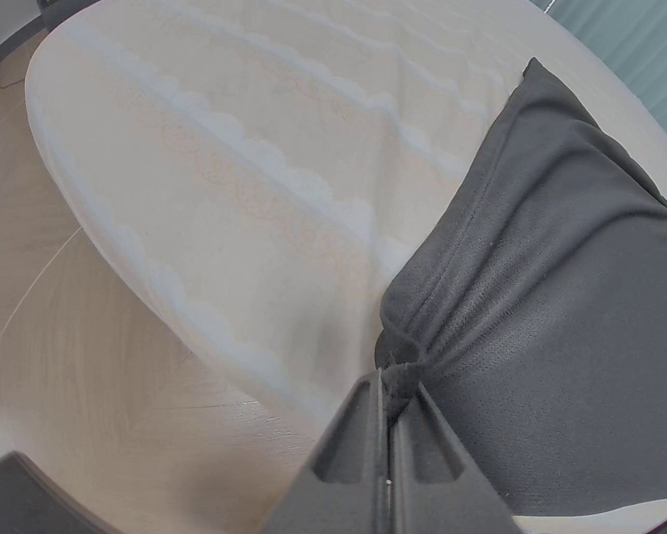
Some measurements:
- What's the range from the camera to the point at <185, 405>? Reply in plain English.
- The camera sees the point at <185, 405> at a depth of 482 millimeters.
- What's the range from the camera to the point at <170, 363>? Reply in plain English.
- The camera sees the point at <170, 363> at a depth of 492 millimeters.
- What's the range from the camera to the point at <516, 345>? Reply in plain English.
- The camera sees the point at <516, 345> at a depth of 110 millimeters.
